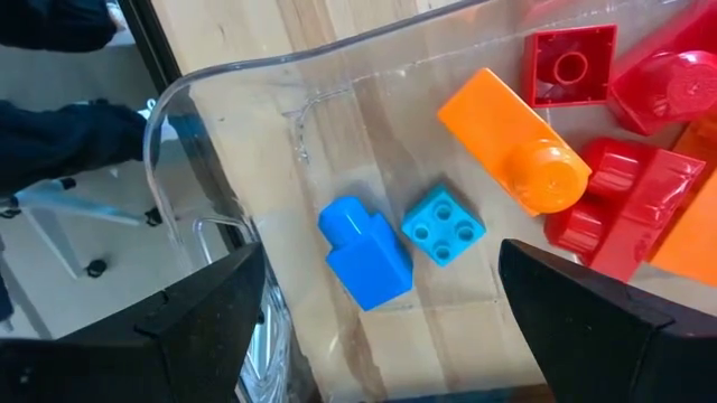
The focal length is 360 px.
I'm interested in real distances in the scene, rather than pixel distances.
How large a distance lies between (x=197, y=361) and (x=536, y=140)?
0.475ft

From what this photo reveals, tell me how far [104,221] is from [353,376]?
1.355m

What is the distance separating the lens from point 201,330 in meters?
0.069

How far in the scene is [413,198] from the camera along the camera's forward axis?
21.6 centimetres

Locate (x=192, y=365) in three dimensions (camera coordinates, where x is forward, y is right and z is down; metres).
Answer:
(0.067, -0.030, 0.031)

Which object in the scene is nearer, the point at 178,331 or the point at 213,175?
the point at 178,331

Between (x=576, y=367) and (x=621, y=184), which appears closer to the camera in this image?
(x=576, y=367)

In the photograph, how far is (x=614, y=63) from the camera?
165mm

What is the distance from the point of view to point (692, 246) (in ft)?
0.530

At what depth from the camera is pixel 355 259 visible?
198 millimetres

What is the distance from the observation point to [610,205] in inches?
6.62

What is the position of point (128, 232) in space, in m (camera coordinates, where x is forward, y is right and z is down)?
(1.288, -0.811, 0.115)

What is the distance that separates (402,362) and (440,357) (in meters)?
0.027

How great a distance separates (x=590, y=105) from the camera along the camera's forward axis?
180 millimetres

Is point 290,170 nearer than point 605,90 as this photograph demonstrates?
No

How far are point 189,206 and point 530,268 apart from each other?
22.1 centimetres

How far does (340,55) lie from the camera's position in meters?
0.198
